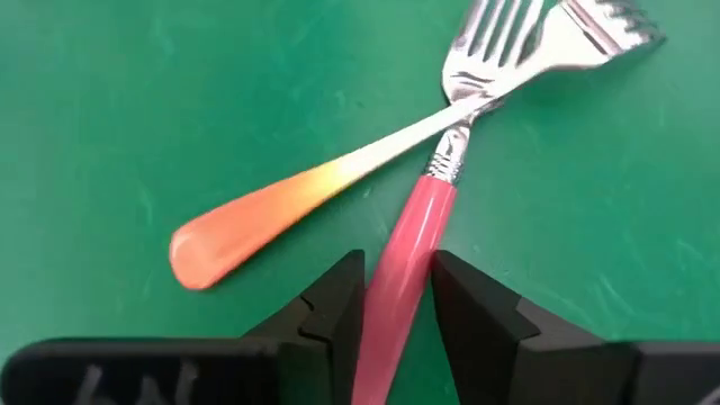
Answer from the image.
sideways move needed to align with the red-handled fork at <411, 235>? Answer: Right by 0.003 metres.
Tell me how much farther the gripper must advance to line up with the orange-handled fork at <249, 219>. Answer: 0.006 metres.
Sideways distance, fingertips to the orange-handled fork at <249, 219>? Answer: Left by 0.045 metres.
